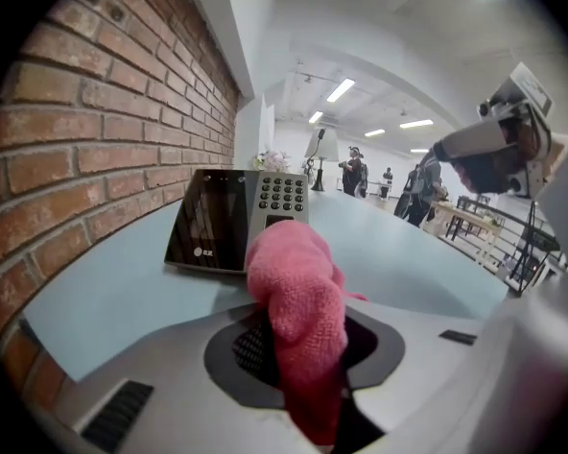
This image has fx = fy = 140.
Which is nearer to the camera, would you say: pixel column 162, row 190 or pixel column 275, row 95?
1. pixel column 275, row 95
2. pixel column 162, row 190
2
Looking at this photo, what's the depth of pixel column 194, row 251?
1. 14.0 centimetres
2. 7.7 centimetres
1
depth from camera for pixel column 308, row 121
1. 200.2 centimetres
2. 411.0 centimetres
3. 97.5 centimetres
2
Of the two, pixel column 378, row 198 and pixel column 363, row 281, which one is farther back?
1. pixel column 378, row 198
2. pixel column 363, row 281
1
please estimate depth for pixel column 217, row 237
1. 14.5 centimetres
2. 8.0 centimetres
1
How far is pixel column 378, row 198 located from pixel column 363, row 281?
1. 519.6 centimetres
2. 364.6 centimetres
3. 255.8 centimetres
1
